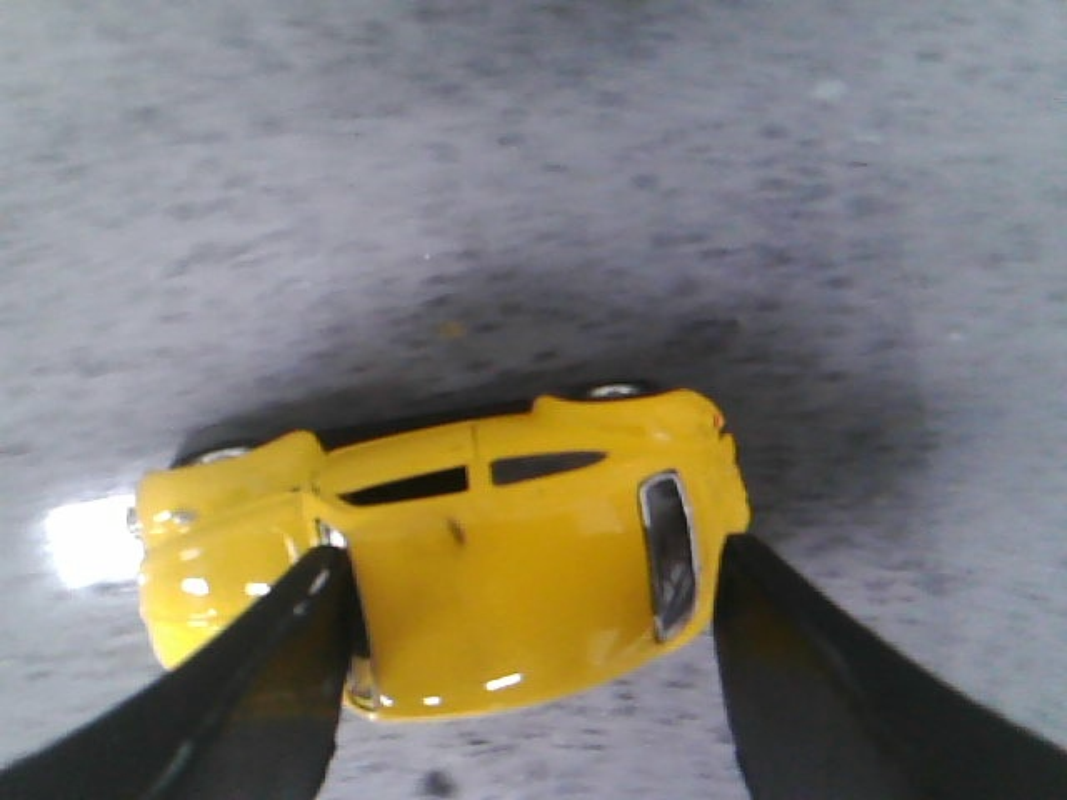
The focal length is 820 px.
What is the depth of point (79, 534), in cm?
14.4
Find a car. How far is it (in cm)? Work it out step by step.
Position in the image: (536, 545)
Endpoints: (141, 604), (747, 520)
Apparent span = √((747 - 141)² + (604 - 520)²) = 612 px
Real span ≈ 8.8 cm
Distance from the camera = focal length × real span / apparent span = 820 × 8.8 / 612 = 11.8 cm
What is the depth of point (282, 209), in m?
0.140
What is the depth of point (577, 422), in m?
0.117
